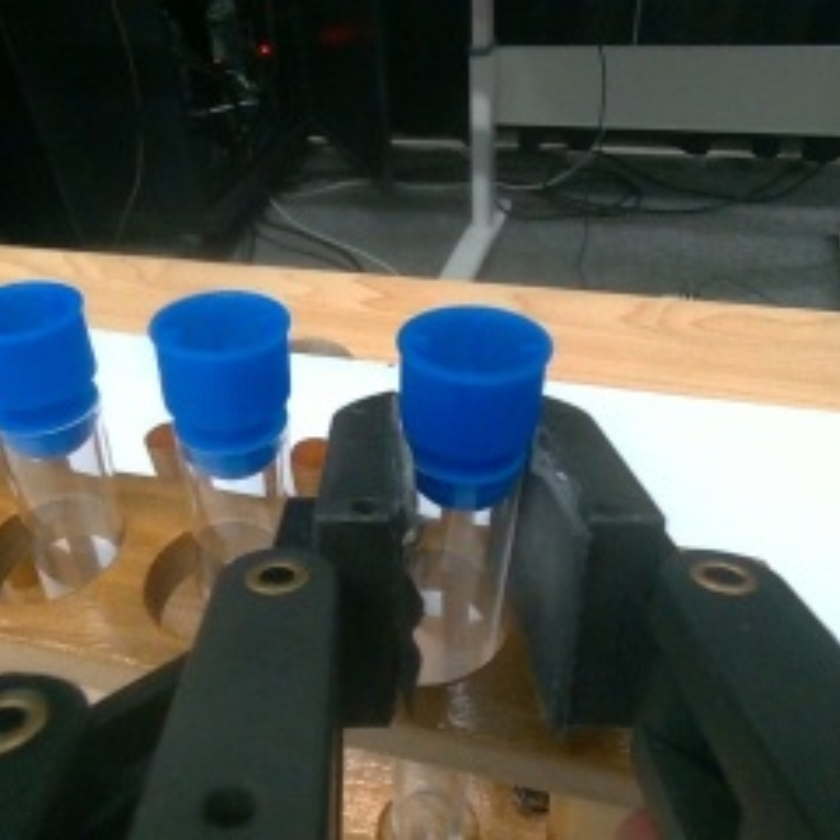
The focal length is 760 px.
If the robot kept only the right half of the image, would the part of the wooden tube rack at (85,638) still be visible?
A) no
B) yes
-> A)
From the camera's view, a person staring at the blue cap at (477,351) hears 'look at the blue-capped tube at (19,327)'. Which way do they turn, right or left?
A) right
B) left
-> B)
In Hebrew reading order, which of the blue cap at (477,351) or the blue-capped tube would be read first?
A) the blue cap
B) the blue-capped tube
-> A)
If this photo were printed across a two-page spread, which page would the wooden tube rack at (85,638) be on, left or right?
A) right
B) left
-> B)
